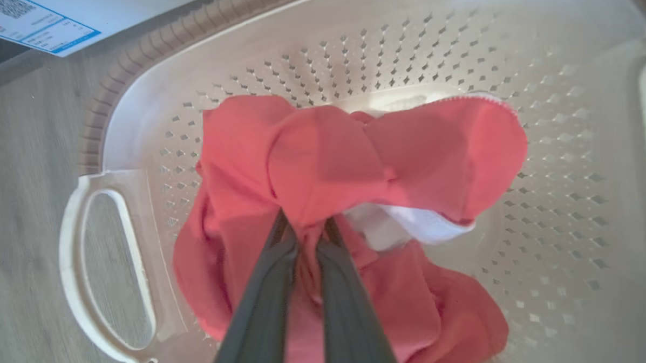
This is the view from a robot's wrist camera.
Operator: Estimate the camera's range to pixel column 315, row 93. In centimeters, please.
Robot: about 20.3 centimeters
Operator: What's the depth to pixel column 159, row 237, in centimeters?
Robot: about 19.3 centimeters
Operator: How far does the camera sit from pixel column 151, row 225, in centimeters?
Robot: about 18.7 centimeters
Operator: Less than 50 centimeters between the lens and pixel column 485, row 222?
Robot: yes
